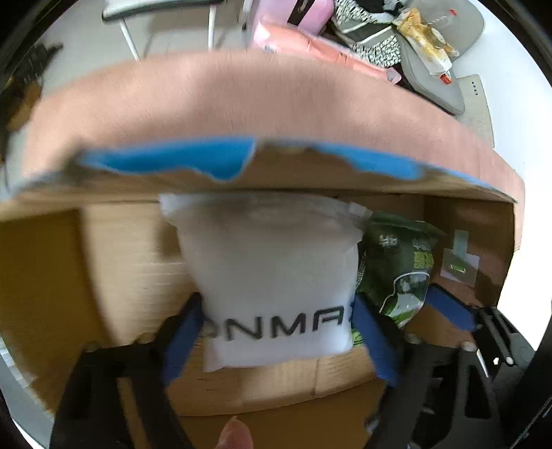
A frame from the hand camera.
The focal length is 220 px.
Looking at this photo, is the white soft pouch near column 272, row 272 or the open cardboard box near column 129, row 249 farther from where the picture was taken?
the open cardboard box
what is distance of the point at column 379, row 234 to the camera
13 cm
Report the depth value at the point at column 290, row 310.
11 cm
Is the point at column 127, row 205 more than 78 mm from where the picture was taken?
yes
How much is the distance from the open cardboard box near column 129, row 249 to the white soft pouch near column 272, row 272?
11 cm
